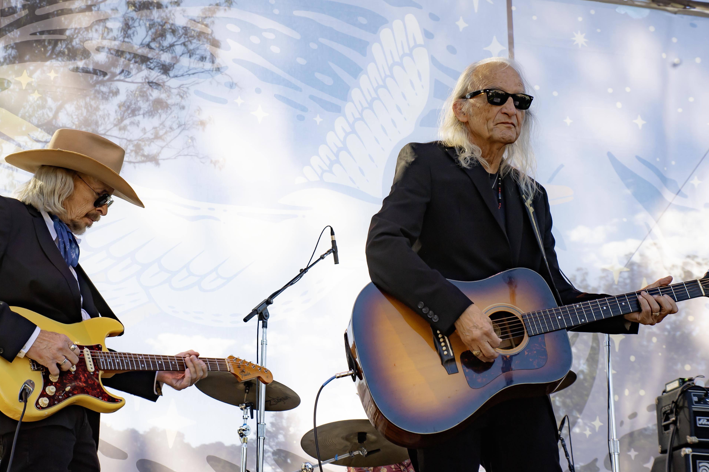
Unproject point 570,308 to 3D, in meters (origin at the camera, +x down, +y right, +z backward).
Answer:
(0.27, 0.79, -2.53)

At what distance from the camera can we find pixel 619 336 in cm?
558

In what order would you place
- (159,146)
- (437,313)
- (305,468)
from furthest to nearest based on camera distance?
1. (159,146)
2. (305,468)
3. (437,313)

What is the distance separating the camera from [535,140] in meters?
5.63

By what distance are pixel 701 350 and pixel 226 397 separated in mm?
3892

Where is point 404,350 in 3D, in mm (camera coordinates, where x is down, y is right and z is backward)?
(393, 172, -2359)

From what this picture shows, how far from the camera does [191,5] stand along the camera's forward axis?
5930mm

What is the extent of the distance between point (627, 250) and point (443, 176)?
381cm

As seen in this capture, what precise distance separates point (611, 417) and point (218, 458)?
272 cm

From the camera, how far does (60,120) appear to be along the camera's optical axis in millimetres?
5518

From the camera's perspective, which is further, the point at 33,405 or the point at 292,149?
the point at 292,149

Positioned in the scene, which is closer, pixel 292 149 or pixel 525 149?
pixel 525 149

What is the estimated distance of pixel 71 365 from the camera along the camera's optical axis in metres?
2.65

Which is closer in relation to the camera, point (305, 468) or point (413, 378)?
point (413, 378)

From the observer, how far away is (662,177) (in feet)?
20.0

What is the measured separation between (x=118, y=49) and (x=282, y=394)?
326 cm

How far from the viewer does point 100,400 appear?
274 cm

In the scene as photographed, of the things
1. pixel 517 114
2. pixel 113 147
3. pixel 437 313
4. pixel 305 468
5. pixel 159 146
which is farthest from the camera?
pixel 159 146

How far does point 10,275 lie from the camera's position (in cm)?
270

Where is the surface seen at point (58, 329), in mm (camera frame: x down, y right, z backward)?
(373, -1173, -2739)

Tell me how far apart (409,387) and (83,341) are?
140cm

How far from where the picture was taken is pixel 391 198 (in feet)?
8.49

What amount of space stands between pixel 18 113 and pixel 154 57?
1155 millimetres
